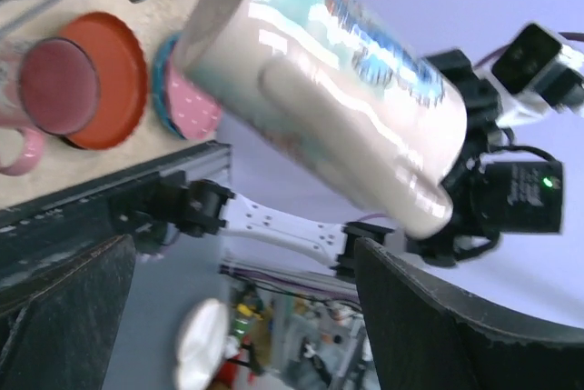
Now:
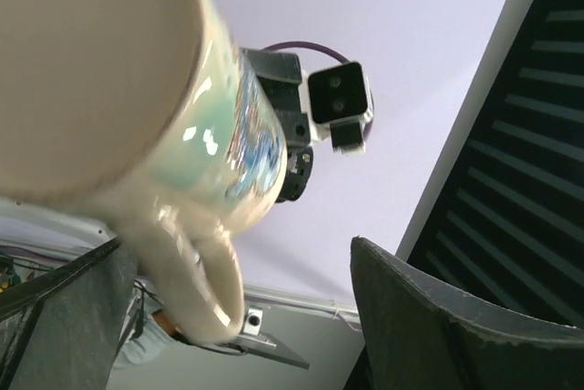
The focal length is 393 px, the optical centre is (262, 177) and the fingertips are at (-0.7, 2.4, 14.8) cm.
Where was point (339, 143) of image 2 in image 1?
[557, 99]
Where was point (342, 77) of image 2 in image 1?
[523, 44]
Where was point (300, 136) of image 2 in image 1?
[483, 95]
